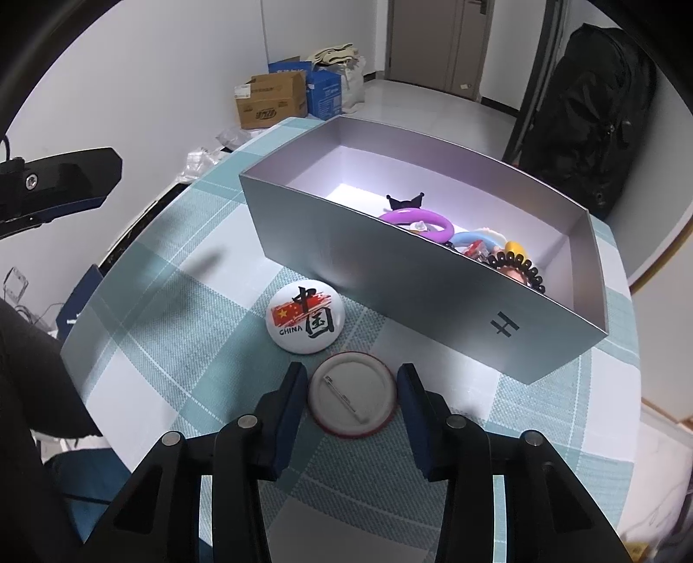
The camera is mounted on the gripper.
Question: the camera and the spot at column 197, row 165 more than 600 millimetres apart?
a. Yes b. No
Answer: a. Yes

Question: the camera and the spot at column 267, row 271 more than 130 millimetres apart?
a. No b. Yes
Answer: b. Yes

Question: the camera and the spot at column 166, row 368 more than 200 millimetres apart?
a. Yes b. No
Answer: b. No

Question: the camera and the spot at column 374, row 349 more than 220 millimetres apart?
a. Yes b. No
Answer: b. No

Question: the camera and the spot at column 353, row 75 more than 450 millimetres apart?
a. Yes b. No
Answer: a. Yes

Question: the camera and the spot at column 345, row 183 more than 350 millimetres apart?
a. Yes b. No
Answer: b. No

